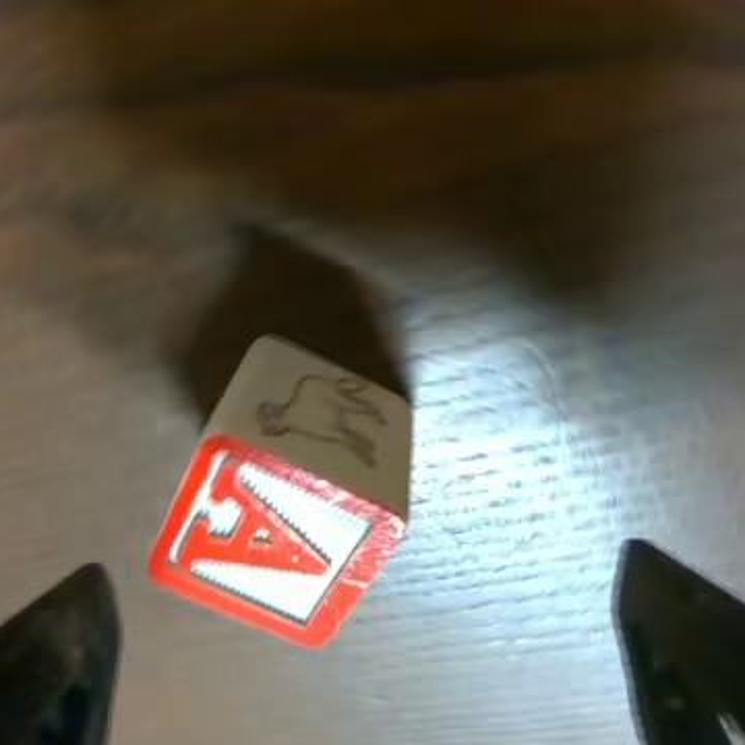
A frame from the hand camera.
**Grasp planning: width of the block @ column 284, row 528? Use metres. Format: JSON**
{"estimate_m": 0.029}

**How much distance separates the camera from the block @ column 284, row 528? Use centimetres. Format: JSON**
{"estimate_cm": 9.0}

